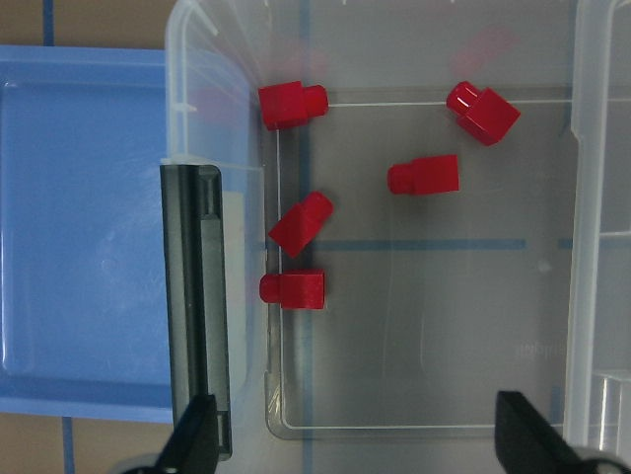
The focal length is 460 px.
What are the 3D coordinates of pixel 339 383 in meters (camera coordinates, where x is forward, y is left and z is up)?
(0.436, -0.021, -0.138)

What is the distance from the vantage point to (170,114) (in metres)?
0.259

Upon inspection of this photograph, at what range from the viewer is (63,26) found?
0.420 metres

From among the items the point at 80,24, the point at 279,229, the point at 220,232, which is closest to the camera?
the point at 220,232

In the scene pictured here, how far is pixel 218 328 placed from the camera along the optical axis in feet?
0.873

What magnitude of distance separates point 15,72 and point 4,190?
0.109 metres

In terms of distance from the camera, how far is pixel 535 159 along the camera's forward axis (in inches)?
16.42

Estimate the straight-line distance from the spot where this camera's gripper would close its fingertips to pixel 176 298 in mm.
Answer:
136

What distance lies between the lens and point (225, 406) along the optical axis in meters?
0.270

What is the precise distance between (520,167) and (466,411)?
23.4 cm

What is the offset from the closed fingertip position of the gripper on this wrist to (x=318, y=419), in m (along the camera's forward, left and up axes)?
(0.279, 0.012, -0.116)

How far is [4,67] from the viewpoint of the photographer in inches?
16.02

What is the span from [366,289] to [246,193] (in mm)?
145

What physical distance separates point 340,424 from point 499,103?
0.324m

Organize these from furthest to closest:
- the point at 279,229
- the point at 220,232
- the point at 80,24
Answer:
the point at 80,24 → the point at 279,229 → the point at 220,232

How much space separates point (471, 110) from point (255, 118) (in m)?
0.183

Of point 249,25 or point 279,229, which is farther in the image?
point 279,229

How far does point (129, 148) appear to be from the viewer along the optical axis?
16.84 inches

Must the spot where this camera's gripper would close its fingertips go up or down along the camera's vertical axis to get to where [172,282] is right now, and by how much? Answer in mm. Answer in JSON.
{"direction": "up", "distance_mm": 33}

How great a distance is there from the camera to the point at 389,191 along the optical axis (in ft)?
1.384

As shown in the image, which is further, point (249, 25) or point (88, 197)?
point (88, 197)

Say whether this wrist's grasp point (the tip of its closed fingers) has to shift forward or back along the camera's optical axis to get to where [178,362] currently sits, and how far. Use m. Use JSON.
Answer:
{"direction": "forward", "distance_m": 0.100}

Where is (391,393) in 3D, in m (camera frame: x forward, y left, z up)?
(0.436, -0.070, -0.147)

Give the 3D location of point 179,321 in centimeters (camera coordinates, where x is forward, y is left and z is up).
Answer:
(25.8, 7.8, -4.7)

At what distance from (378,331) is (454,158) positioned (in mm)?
172

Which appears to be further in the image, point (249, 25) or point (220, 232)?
point (249, 25)

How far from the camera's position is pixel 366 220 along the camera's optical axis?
1.392 feet
